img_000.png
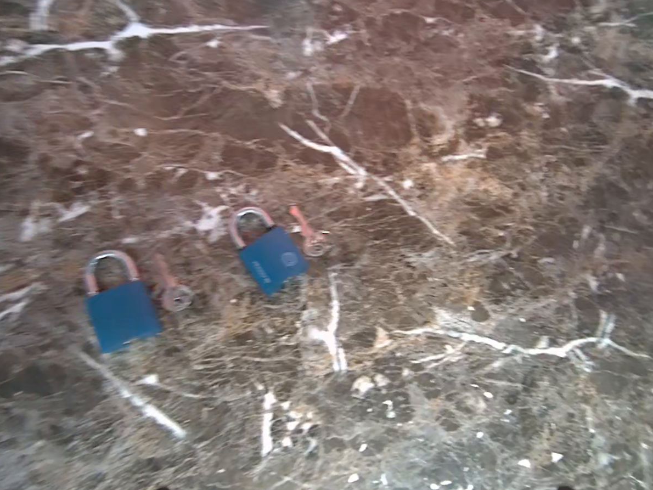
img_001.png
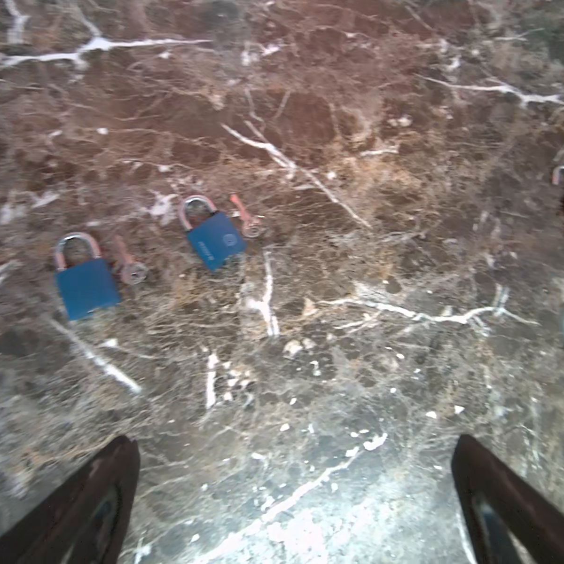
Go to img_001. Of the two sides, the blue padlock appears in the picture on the left.
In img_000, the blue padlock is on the left.
